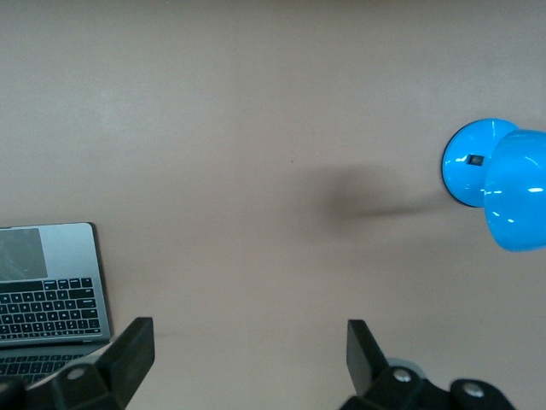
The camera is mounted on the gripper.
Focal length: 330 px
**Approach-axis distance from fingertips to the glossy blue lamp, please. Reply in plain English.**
The glossy blue lamp: 14.3 cm.

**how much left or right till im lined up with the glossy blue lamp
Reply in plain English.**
Best guess: 21.1 cm right.

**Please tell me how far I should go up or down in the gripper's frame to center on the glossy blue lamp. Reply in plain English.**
That's 8.3 cm up, gripper frame.

